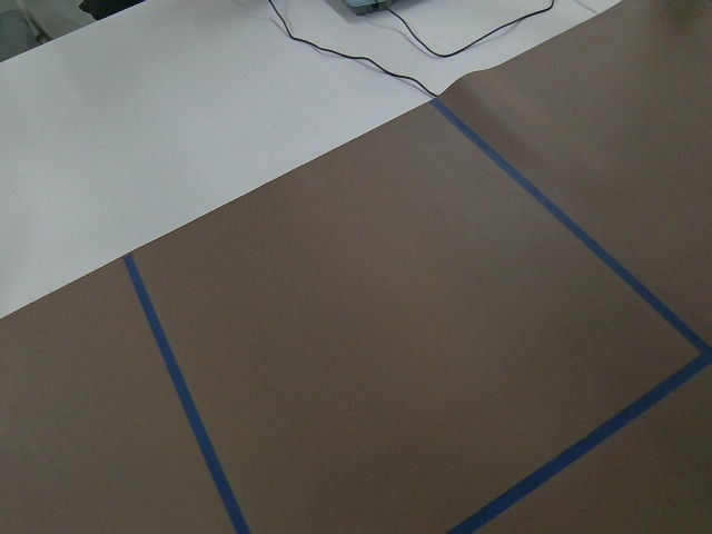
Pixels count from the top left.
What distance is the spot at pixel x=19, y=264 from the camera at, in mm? 702
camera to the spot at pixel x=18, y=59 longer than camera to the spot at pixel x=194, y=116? yes
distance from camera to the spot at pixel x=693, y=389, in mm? 416
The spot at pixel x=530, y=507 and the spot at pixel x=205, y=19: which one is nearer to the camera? spot at pixel x=530, y=507
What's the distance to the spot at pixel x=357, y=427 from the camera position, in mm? 433
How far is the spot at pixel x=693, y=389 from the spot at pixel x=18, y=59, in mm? 1174
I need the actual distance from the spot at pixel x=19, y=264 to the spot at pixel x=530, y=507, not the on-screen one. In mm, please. 694
